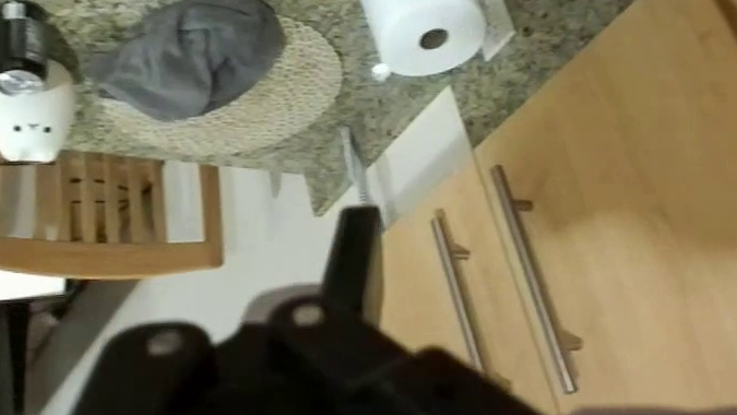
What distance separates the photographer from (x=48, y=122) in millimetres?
1124

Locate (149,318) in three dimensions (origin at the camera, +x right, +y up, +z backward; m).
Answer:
(-0.577, -0.292, -2.229)

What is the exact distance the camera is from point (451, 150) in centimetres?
124.3

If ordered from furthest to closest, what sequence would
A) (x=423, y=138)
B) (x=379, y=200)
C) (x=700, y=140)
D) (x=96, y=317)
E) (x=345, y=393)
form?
(x=96, y=317), (x=379, y=200), (x=423, y=138), (x=700, y=140), (x=345, y=393)

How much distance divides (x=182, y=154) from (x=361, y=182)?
1.035 feet

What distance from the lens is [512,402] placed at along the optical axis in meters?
0.089

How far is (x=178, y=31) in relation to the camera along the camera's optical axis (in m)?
1.117

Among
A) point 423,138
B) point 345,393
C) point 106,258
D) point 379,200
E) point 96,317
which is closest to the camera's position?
point 345,393

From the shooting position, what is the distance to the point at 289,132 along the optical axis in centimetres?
146.1

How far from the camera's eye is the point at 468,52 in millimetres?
1109

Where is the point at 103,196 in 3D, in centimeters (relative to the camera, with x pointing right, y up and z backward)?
(-53.8, 2.6, -171.1)

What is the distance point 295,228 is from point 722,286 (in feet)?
3.793

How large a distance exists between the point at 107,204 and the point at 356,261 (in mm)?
1656

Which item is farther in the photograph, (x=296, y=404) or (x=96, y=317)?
(x=96, y=317)

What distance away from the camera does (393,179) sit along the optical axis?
1.378m

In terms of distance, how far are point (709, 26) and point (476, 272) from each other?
30.1 cm

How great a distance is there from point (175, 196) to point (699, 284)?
56.31 inches

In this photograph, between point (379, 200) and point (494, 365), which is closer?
point (494, 365)

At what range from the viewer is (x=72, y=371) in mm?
2714

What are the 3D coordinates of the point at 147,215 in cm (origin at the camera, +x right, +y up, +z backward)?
(-47.6, -1.5, -181.5)

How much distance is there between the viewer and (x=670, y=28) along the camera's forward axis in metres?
0.572

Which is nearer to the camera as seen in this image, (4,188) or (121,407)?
(121,407)

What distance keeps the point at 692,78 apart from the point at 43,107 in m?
0.862
